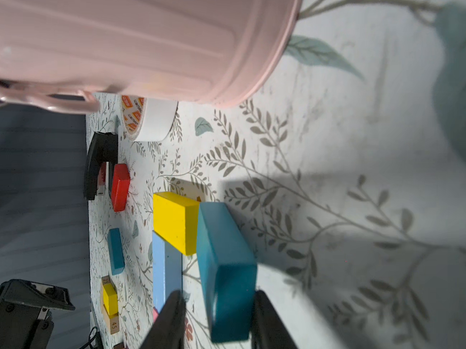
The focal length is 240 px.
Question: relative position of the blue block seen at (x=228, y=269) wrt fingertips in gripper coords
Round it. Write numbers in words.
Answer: Right: zero centimetres, then up: two centimetres, then back: zero centimetres

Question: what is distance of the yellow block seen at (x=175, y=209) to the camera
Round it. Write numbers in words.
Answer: Sixteen centimetres

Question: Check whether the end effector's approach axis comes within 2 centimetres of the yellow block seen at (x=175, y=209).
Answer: No

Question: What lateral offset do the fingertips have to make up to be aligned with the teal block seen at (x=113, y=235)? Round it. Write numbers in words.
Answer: Left: seventeen centimetres

